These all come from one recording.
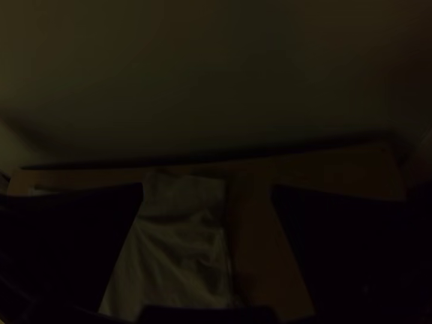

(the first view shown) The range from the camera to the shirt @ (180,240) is 32.0 centimeters.
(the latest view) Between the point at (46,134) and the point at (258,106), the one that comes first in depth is the point at (258,106).
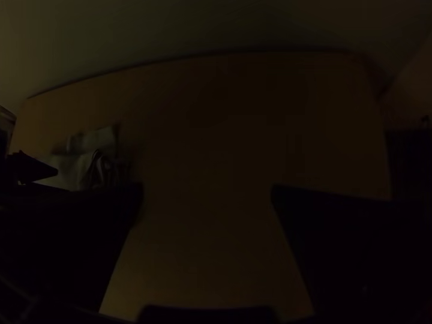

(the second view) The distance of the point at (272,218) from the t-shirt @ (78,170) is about 40.4 centimeters.
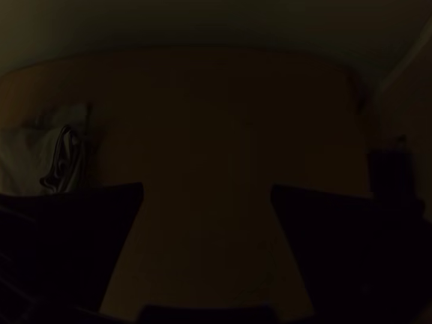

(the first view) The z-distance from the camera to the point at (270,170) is 34.3 centimeters.
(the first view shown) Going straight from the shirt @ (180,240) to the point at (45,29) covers 37.2 centimeters.
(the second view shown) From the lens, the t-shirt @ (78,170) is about 37.7 centimeters away.
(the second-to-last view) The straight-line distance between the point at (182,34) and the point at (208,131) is 23.1 centimeters.
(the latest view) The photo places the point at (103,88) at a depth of 38.9 centimeters.
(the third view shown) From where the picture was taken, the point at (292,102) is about 37.9 centimeters away.
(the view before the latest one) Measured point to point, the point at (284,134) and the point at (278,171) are 6.9 centimeters apart.
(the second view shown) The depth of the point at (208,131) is 38.8 centimeters.
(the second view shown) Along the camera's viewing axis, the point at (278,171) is 35.3 centimeters out.
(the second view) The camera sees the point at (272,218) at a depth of 34.0 centimeters.
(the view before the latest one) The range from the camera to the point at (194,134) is 39.2 centimeters.
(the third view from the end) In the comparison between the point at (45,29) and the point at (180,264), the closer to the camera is the point at (45,29).
